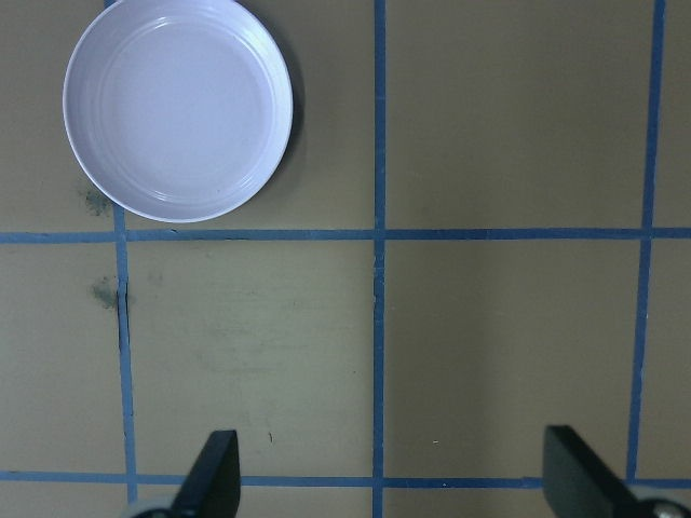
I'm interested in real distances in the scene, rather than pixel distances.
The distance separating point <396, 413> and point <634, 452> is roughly 23 centimetres.
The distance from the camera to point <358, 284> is 46 centimetres.
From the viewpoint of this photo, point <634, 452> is 47 centimetres away.
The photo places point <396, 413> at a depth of 47 centimetres.
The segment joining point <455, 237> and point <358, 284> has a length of 10 centimetres.
